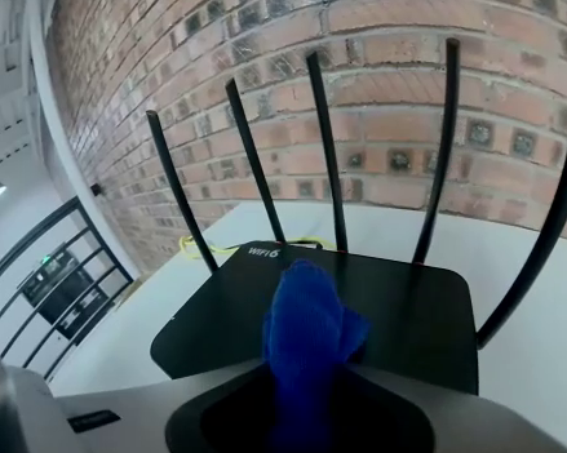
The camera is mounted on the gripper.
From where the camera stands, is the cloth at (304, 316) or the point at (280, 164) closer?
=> It's the cloth at (304, 316).
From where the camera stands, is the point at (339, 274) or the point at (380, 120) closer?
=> It's the point at (339, 274).
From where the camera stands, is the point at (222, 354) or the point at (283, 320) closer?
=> It's the point at (283, 320).
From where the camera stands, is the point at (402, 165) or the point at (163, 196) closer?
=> It's the point at (402, 165).
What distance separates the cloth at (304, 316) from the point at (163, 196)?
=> It's about 87.2 centimetres.
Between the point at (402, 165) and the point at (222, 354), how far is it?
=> Best guess: 38.1 centimetres.
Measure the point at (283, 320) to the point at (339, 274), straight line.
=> Around 10.2 centimetres.
